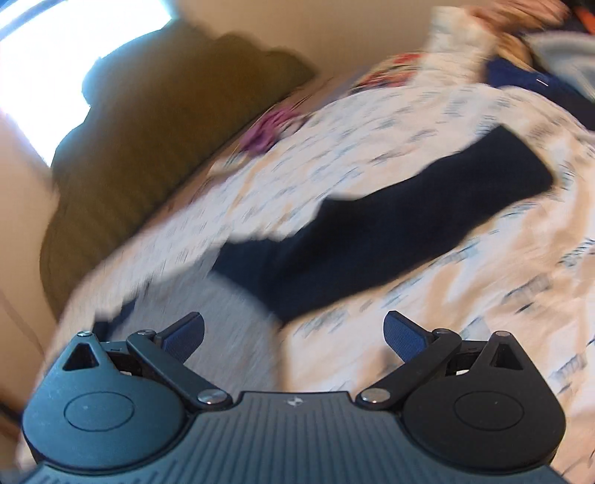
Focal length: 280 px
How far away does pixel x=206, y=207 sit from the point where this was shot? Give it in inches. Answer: 23.3 inches
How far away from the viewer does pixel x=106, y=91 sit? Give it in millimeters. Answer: 854 millimeters
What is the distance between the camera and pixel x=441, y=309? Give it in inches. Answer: 6.7 inches
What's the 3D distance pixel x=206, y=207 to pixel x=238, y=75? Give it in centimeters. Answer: 115.4 centimeters
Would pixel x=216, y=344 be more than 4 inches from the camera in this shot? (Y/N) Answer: Y
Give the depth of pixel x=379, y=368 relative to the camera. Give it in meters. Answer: 0.167 meters
